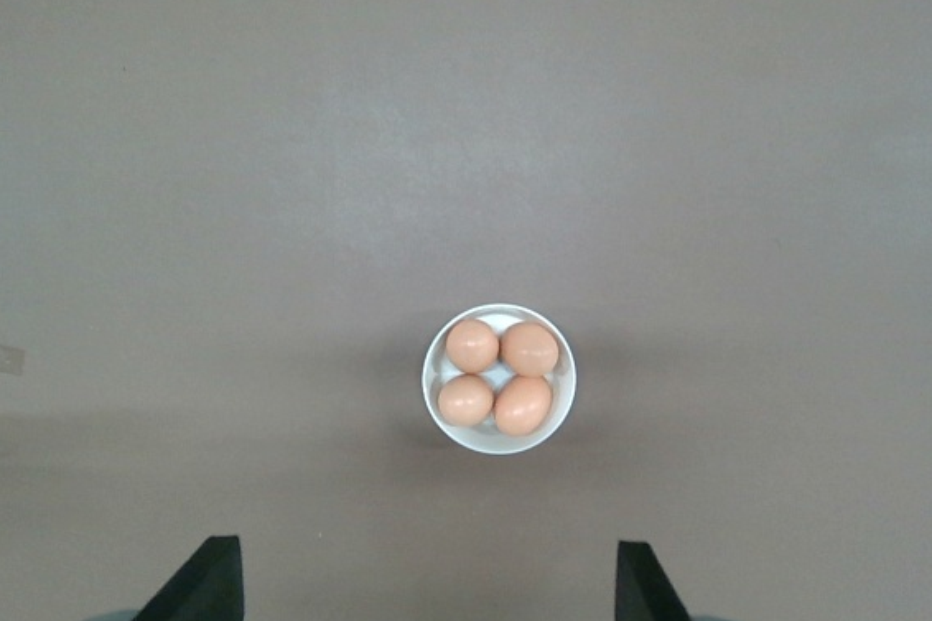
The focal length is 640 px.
Input: Measure the width of the egg at pixel (522,406) from the image. Roughly is fine.
Output: 4 centimeters
Input: Any idea how wide the bowl is? Roughly is fine.
Output: 12 centimeters
Input: What distance separates the bowl from the camera? Roughly is fine.
Output: 51 centimeters
